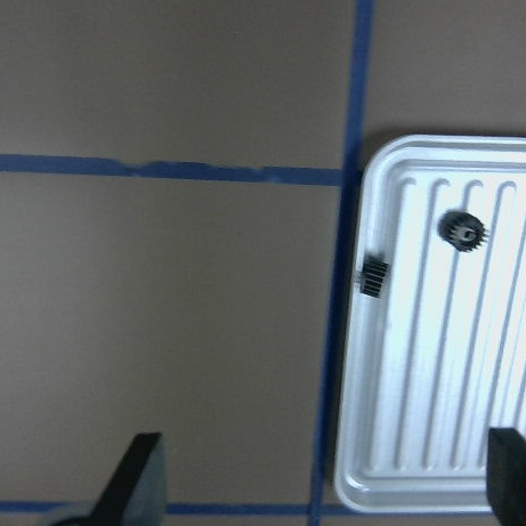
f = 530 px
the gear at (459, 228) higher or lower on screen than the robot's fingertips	Higher.
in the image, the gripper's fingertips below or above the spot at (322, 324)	Below.
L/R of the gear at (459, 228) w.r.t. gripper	Right.
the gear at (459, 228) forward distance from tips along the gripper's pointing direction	15.8 centimeters.
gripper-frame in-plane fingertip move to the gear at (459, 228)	Right: 9.0 centimeters and up: 5.7 centimeters.
